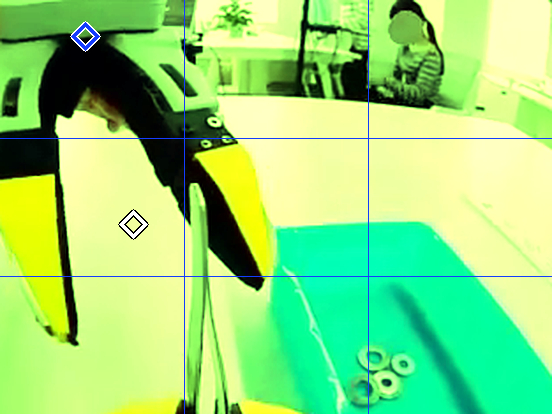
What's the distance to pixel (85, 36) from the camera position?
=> 13.7 cm
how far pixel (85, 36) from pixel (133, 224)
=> 20.2 cm
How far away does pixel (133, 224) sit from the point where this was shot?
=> 31.0 cm
